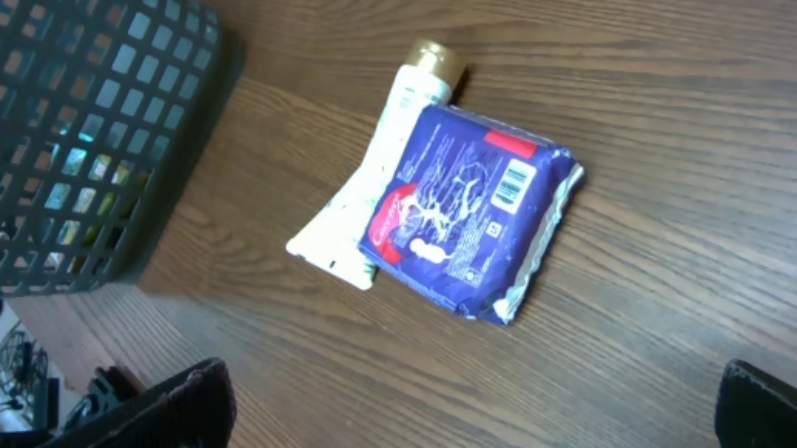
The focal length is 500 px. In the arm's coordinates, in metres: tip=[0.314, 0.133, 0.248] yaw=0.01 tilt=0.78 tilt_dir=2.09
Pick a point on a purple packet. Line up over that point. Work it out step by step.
Purple packet: pixel (463, 207)
Spot straight below the gripper: (647, 344)
Offset right in the image ≈ -0.105 m
Offset up in the image ≈ 0.089 m
Image right, in the arm's axes = (cos(yaw), sin(yaw)) = (cos(0.01), sin(0.01)) = (1.000, 0.010)
Image up, in the arm's axes = (-sin(yaw), cos(yaw)) = (-0.010, 1.000)
Move = offset right × image right + offset up × image up = -0.105 × (1.000, 0.010) + 0.089 × (-0.010, 1.000) = (-0.106, 0.088) m
New position = tip + move = (0.314, 0.133) + (-0.106, 0.088) = (0.208, 0.221) m
Distance to move = √((-0.106)² + 0.088²) = 0.138 m
Lined up before the move (within 0.02 m)? 0.138 ≥ 0.02, so no
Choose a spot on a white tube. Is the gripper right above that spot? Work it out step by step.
White tube: pixel (369, 174)
Spot straight below the gripper: (647, 344)
Offset right in the image ≈ -0.208 m
Offset up in the image ≈ 0.132 m
Image right, in the arm's axes = (cos(yaw), sin(yaw)) = (cos(0.01), sin(0.01)) = (1.000, 0.010)
Image up, in the arm's axes = (-sin(yaw), cos(yaw)) = (-0.010, 1.000)
Move = offset right × image right + offset up × image up = -0.208 × (1.000, 0.010) + 0.132 × (-0.010, 1.000) = (-0.209, 0.130) m
New position = tip + move = (0.314, 0.133) + (-0.209, 0.130) = (0.105, 0.263) m
Distance to move = √((-0.209)² + 0.130²) = 0.246 m
Lined up (within 0.02 m)? 0.246 ≥ 0.02, so no
